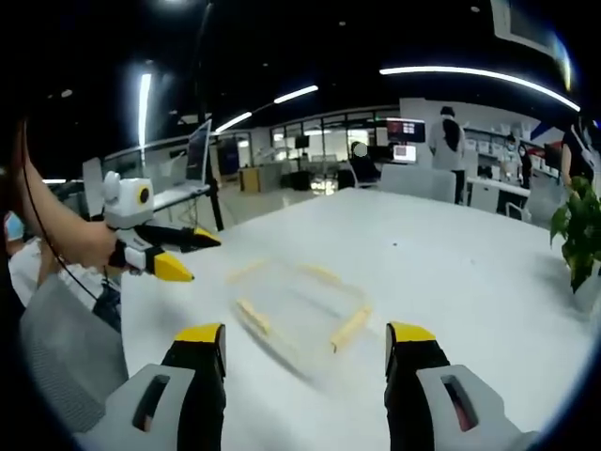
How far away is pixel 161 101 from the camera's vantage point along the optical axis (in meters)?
2.678

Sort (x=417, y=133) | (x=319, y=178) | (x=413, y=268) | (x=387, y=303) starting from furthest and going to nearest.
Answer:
(x=319, y=178) → (x=417, y=133) → (x=413, y=268) → (x=387, y=303)

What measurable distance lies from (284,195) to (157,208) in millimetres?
3990

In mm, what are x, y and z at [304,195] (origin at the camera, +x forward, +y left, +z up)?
(4301, -16, 774)

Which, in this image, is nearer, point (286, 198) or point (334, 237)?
point (334, 237)

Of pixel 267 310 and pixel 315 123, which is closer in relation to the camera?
pixel 267 310

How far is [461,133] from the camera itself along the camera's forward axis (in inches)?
57.90

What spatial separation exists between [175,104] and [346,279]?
4.936 meters

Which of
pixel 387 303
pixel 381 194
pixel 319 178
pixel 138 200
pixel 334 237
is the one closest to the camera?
pixel 138 200

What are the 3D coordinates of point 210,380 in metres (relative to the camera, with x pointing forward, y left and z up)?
(0.057, 0.038, -0.060)

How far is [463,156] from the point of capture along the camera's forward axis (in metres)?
1.588

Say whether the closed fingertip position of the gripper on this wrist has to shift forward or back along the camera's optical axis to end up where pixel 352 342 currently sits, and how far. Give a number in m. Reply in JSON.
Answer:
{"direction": "forward", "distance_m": 0.098}

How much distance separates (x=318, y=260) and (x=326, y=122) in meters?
5.485

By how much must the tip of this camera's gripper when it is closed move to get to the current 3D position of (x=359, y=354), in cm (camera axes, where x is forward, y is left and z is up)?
(7.8, -5.7, -9.8)

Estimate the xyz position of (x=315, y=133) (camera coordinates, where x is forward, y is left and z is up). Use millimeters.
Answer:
(5063, -333, 2714)

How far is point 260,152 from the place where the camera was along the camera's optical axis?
507.3cm

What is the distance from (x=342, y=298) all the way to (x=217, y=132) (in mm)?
5778

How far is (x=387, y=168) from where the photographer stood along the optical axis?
1045 mm

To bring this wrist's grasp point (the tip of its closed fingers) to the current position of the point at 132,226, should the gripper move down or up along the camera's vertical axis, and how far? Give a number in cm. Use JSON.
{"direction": "up", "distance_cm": 6.2}

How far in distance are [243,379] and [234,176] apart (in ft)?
18.541

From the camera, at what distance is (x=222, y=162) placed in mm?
4994

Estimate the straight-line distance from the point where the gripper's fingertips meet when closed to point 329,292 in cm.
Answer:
20.7

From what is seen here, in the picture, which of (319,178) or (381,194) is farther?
(319,178)

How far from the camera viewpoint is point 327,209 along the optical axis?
794 mm

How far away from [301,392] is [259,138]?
599.2 centimetres

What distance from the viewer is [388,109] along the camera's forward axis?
4.038 meters

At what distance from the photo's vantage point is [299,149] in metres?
4.919
